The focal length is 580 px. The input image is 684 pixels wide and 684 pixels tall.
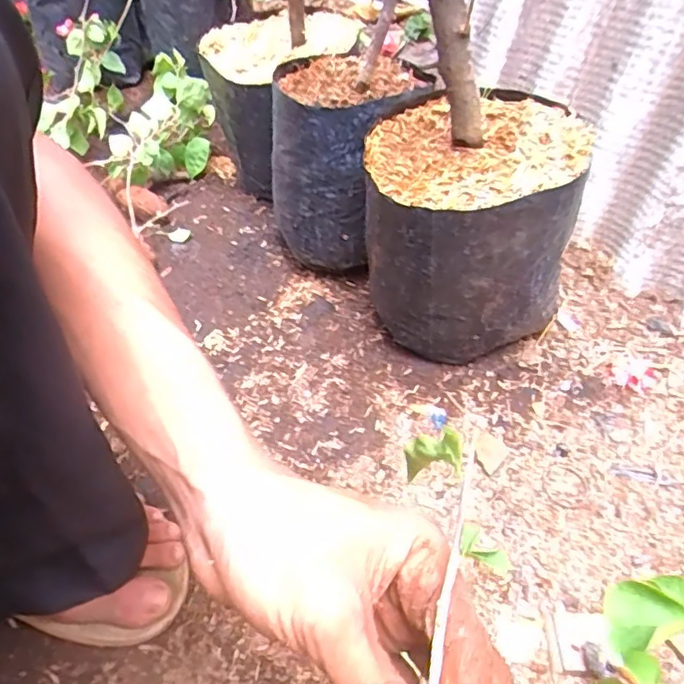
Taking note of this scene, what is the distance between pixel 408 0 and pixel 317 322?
752 mm

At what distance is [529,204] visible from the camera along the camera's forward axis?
379mm

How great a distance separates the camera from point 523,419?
0.464m

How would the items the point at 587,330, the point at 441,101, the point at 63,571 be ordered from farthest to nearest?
the point at 587,330 → the point at 441,101 → the point at 63,571

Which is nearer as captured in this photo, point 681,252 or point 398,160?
point 398,160

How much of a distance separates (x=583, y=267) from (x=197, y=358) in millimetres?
419

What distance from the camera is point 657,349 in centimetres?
48.8

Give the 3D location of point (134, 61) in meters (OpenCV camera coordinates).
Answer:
(-0.316, -0.427, 0.880)

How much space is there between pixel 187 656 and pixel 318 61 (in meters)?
0.510

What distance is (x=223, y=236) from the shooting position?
0.650m

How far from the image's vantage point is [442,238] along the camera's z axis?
0.387m

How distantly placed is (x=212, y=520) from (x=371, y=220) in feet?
0.916

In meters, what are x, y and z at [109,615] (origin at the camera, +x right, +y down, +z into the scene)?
(-0.142, 0.167, 0.354)

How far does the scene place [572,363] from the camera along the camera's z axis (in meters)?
0.494

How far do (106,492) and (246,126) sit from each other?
1.470 feet

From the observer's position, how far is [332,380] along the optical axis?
501 millimetres

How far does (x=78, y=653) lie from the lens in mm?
361

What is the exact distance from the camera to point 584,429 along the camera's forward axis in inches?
17.92

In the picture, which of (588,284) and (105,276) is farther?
(588,284)

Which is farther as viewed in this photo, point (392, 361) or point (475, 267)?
point (392, 361)

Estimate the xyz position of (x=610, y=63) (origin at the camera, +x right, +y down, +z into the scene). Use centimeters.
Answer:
(23.6, -24.5, 50.9)

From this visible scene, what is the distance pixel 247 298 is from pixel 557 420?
31.0cm

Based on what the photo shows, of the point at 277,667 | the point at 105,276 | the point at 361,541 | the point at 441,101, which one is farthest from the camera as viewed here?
the point at 441,101
